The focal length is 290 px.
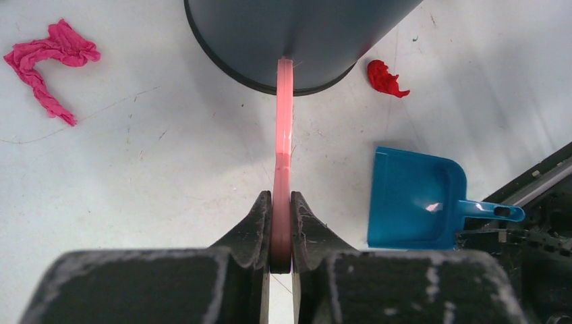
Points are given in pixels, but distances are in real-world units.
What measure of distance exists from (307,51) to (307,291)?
0.773 feet

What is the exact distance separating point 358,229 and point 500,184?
0.243 m

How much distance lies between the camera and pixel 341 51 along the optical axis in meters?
0.261

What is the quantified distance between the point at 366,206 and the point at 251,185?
0.489ft

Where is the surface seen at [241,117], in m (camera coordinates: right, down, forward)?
(-0.053, -0.054, 0.337)

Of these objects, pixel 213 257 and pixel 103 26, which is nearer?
pixel 213 257

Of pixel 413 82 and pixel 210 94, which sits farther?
pixel 413 82

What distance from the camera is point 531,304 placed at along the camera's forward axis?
241mm

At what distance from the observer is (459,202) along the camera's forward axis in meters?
0.363

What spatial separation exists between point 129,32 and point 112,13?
0.025 m

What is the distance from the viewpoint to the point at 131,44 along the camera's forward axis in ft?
1.027

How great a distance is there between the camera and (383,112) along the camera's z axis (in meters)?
0.386

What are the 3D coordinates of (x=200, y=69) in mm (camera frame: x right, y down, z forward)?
(-99, -107, 330)

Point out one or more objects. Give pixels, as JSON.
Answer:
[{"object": "pink brush", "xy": [284, 122]}]

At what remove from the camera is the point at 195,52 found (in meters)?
0.330

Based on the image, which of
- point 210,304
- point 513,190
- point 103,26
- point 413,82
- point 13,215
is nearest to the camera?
point 210,304

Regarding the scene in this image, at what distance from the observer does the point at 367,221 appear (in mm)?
368

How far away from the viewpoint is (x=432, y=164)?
1.246ft
